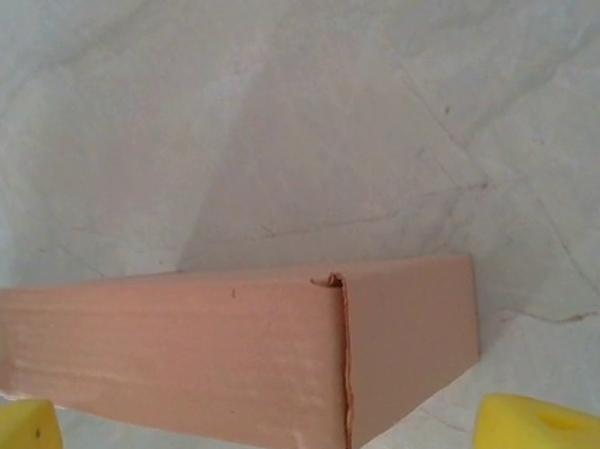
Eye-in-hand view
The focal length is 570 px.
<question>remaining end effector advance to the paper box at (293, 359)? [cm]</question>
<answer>3.6</answer>
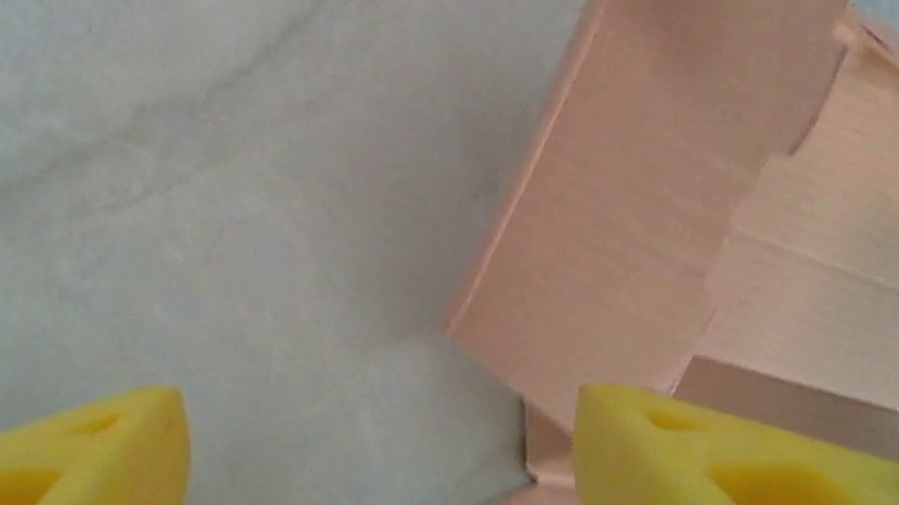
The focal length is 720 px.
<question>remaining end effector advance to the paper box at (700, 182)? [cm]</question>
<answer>4.6</answer>
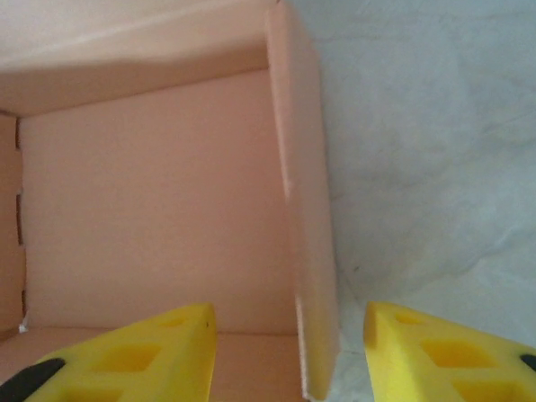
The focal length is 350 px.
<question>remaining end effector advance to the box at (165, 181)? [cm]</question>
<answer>6.4</answer>
